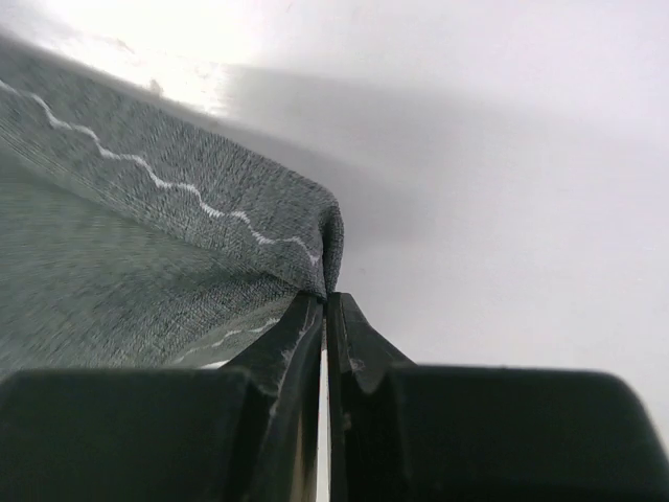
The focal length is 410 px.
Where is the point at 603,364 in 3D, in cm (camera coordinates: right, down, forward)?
(20.0, 8.3, 30.5)

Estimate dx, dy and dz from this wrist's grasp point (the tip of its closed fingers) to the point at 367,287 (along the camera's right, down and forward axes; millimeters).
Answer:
(22, 2, 90)

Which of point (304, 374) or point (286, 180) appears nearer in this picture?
point (304, 374)

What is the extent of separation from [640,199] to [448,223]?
0.13 metres

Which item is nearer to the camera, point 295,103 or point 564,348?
point 295,103

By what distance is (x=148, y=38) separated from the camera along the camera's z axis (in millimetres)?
178

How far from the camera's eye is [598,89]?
23.0cm

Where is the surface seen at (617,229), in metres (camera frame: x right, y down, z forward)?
(0.183, -0.015, 0.265)

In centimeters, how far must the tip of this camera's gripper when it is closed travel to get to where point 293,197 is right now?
4.9

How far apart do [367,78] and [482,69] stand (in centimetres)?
6.2

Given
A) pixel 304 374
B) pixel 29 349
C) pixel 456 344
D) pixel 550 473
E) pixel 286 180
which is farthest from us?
pixel 456 344

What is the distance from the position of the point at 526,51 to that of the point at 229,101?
0.508ft

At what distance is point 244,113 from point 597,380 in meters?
0.19

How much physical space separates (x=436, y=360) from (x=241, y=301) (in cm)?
14.7

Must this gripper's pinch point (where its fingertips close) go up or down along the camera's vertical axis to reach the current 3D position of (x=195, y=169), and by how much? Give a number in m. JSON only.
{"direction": "up", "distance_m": 0.054}

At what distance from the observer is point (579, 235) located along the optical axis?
10.23 inches

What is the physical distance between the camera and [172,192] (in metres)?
0.17

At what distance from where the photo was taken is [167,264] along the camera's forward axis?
7.49 inches

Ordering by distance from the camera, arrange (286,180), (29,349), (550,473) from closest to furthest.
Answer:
(550,473), (286,180), (29,349)

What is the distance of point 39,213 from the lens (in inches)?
7.44

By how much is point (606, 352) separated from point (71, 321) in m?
0.34

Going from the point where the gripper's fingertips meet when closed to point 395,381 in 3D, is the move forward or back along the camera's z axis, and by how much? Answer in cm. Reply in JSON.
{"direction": "back", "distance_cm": 11.6}

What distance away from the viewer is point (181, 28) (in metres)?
0.18

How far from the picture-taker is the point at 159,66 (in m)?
0.18

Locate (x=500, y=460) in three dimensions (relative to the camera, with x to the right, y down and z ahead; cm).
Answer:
(1.2, 1.5, 3.0)

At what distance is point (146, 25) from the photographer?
0.18 metres

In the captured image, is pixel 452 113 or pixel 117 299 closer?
pixel 117 299
